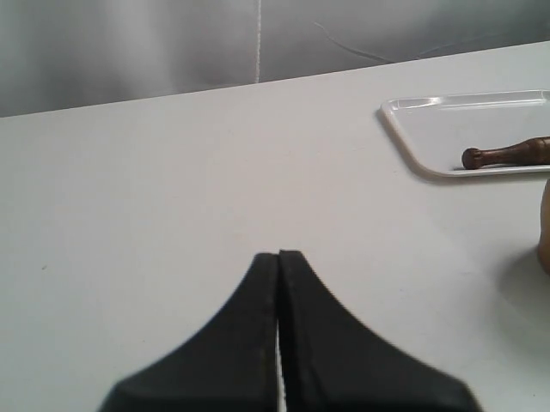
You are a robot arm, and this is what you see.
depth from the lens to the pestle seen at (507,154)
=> 41.2 centimeters
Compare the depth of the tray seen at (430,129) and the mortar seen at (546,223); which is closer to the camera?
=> The mortar
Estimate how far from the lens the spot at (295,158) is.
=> 46.6 centimeters
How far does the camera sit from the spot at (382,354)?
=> 6.6 centimeters
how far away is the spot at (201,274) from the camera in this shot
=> 37.0 centimeters
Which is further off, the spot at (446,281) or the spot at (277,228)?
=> The spot at (277,228)
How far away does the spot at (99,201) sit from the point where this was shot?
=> 48.0 centimeters
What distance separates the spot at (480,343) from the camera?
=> 29.0 centimeters
